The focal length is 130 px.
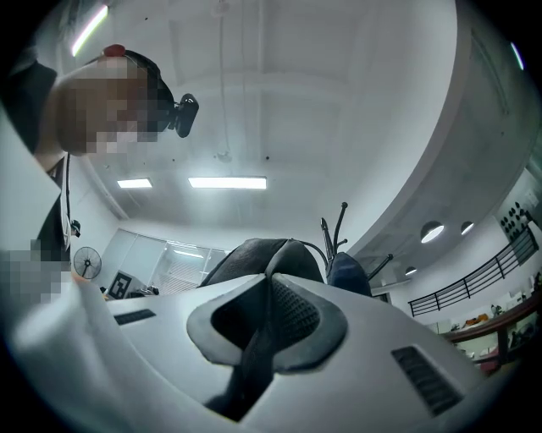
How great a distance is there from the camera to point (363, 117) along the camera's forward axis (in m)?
1.18

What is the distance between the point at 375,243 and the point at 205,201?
16.903ft

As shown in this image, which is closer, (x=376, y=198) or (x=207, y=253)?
(x=376, y=198)

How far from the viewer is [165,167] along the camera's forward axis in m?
2.44

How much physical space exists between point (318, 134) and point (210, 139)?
6.349 ft

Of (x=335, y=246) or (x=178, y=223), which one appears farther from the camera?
(x=178, y=223)

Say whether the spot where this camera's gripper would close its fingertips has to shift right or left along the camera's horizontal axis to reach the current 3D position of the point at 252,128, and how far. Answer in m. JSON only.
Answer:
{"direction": "left", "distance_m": 0.325}

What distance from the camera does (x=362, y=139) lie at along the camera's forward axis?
4.221 feet

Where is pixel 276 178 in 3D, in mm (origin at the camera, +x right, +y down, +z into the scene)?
(85, -732, 2547)

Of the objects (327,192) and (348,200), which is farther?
(327,192)

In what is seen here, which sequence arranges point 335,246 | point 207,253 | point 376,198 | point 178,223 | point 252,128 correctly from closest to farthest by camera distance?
point 335,246 → point 376,198 → point 252,128 → point 207,253 → point 178,223

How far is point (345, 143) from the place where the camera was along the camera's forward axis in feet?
5.54

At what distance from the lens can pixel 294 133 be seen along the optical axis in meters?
1.94

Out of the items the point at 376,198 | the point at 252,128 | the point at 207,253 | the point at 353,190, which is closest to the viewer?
the point at 376,198

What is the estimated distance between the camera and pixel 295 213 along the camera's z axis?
9.513 ft

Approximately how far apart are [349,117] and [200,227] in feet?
11.46

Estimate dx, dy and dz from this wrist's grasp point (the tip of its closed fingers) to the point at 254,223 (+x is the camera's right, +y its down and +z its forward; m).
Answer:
(-0.393, 0.149, 2.735)

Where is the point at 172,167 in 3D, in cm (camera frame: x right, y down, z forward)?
(-234.5, -110.2, 245.8)

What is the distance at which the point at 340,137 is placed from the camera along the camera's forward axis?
1749mm

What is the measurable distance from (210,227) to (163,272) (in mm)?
1367

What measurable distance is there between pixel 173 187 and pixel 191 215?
867 mm

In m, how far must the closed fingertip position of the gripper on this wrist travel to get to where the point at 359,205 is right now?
1.75

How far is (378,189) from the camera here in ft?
3.60

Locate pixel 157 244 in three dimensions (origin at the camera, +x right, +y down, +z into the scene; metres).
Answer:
(-2.558, 0.676, 2.263)

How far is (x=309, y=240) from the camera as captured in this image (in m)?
2.53

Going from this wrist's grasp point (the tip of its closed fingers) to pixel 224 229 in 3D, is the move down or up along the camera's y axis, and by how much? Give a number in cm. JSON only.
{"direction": "down", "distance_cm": 27.2}

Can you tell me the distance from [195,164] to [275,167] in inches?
68.25
